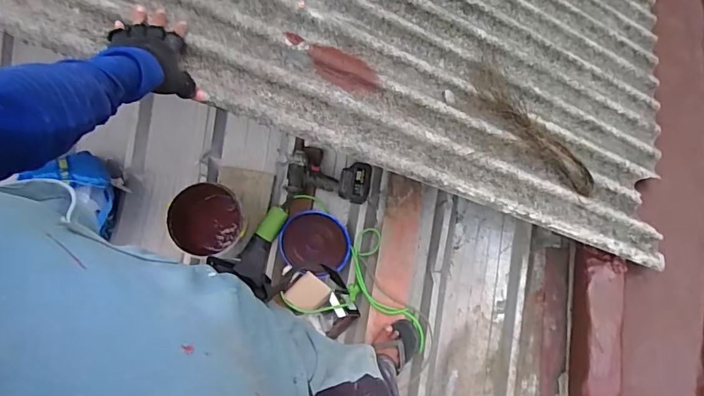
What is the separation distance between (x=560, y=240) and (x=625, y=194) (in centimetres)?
27.2

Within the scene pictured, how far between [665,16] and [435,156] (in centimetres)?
114.3

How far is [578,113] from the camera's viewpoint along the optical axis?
1149 mm

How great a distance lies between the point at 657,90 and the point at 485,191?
0.79 meters

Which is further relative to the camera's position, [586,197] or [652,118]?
[652,118]

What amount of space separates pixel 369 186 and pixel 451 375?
2.067ft

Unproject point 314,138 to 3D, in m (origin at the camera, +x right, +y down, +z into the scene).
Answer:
(-0.066, -0.104, 0.805)

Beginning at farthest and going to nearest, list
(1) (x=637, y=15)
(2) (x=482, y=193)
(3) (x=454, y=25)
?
1. (1) (x=637, y=15)
2. (3) (x=454, y=25)
3. (2) (x=482, y=193)

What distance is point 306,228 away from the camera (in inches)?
54.72

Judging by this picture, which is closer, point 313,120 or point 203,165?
point 313,120

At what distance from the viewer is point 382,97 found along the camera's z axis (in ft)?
2.92

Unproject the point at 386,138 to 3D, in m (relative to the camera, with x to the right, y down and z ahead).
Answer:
(0.066, -0.115, 0.882)

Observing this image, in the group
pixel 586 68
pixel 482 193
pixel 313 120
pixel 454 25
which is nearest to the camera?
pixel 313 120

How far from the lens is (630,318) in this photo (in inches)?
49.46

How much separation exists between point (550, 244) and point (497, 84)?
2.048 feet

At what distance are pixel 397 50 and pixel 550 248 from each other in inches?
33.04

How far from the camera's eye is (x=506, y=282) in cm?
141.9

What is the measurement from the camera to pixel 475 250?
143.3 cm

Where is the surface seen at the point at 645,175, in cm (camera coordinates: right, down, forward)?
(78.0, -6.0, 121.5)

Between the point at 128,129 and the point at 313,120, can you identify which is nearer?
the point at 313,120

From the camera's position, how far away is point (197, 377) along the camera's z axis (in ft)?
0.69

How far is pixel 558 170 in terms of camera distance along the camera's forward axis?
1.06 m

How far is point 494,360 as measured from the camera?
1.37 metres
